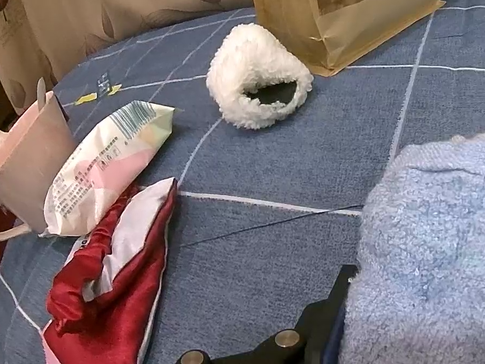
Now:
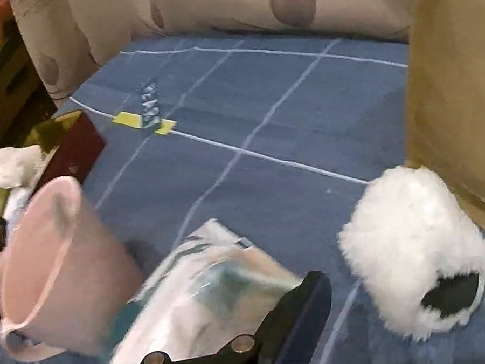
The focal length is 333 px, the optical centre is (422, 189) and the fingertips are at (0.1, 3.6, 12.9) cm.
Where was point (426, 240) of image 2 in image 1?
[243, 48]
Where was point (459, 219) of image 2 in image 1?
[274, 45]
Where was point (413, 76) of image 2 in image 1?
out of view
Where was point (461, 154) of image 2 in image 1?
[285, 19]
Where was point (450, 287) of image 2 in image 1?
[274, 93]
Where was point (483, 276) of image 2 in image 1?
[300, 85]
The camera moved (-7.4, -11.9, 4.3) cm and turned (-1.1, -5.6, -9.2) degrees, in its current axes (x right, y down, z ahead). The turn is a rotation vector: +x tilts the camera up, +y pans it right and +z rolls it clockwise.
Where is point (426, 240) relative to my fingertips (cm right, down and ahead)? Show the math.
In image 1: (243, 48)
Lens distortion: too large to triangulate
Depth by eye ~ 12.9 cm
Right of the camera = (x - centre x) * depth / focal length = (426 - 422) * 12.9 / 333 = 0.2 cm
Down from the camera = (y - centre y) * depth / focal length = (240 - 189) * 12.9 / 333 = 2.0 cm
From the fingertips = (right, down, depth) - fingertips = (0.2, 2.0, 12.9) - (0.1, 3.6, 12.9) = (0.1, -1.6, 0.0) cm
Is that point where the fingertips would close? maybe
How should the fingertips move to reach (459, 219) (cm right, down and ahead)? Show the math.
In image 1: (274, 45)
Lens distortion: too large to triangulate
Depth by eye ~ 14.0 cm
Right of the camera = (x - centre x) * depth / focal length = (459 - 422) * 14.0 / 333 = 1.6 cm
Down from the camera = (y - centre y) * depth / focal length = (219 - 189) * 14.0 / 333 = 1.3 cm
From the fingertips = (right, down, depth) - fingertips = (1.6, 1.3, 14.0) - (0.1, 3.6, 12.9) = (1.5, -2.3, 1.1) cm
Is that point where the fingertips would close? no
